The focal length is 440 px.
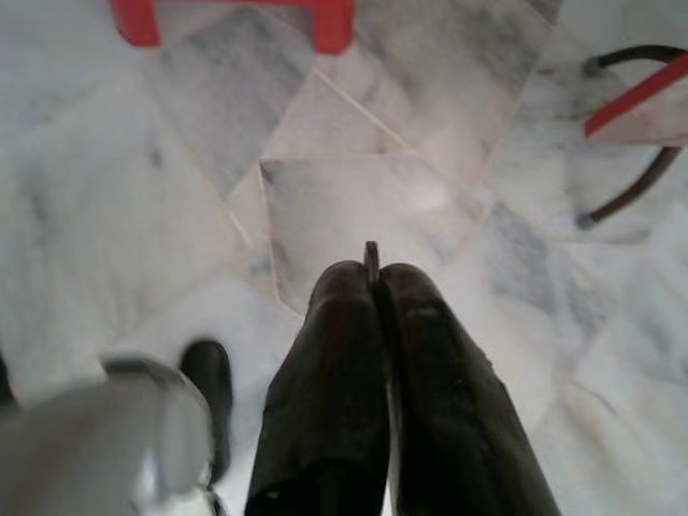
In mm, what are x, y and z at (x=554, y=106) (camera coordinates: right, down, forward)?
(369, -257, 752)

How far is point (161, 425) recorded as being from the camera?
0.251m

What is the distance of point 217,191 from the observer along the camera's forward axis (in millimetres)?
636

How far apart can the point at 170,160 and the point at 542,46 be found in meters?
0.665

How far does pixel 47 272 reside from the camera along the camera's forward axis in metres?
0.593

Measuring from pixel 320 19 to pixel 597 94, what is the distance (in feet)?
1.724

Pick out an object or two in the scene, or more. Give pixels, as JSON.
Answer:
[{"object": "cable", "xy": [634, 183]}]

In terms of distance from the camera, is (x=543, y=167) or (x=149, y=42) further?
(x=543, y=167)

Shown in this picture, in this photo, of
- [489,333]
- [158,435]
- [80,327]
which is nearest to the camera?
[158,435]

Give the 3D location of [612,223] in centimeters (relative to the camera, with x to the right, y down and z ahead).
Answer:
(46.3, -5.4, 74.0)

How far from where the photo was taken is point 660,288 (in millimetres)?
745

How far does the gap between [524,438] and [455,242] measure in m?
0.645

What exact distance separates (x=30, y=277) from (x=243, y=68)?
42.4 cm

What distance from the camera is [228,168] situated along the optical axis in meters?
0.641

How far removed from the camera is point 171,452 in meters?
0.253

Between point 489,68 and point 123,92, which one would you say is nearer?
point 123,92

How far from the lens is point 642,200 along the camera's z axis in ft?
2.490

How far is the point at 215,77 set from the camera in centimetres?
65.1
